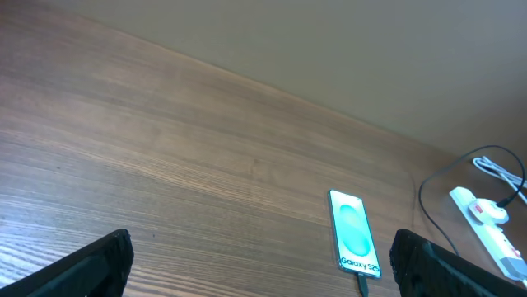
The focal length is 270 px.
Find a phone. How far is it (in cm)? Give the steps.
Location: (354, 238)
Edge pixels: (340, 192), (361, 273)
Span in the image = √((361 − 340)² + (273 − 192)²) = 84 px
Actual span ≈ 13.9 cm
Distance = focal length × actual span ÷ span in the image = 270 × 13.9 ÷ 84 = 44.7 cm
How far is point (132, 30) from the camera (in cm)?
60.7
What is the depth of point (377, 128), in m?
0.75
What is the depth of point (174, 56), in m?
0.61
